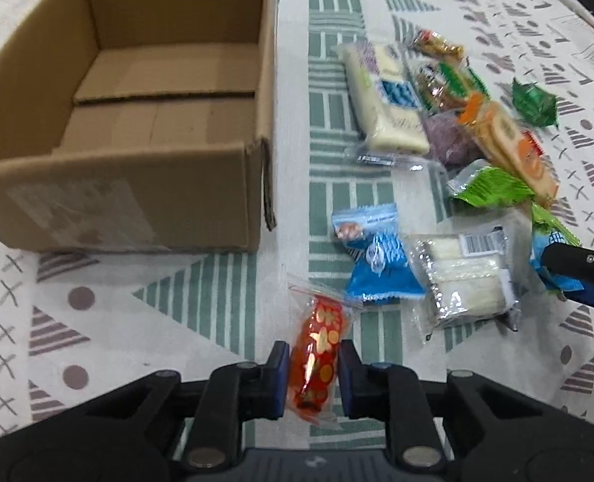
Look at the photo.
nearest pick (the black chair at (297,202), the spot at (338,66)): Black chair not found
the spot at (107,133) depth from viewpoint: 22.8 centimeters
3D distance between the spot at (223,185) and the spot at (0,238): 13.5 centimeters
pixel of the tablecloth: (71,328)
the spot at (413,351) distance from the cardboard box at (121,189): 17.3 centimeters
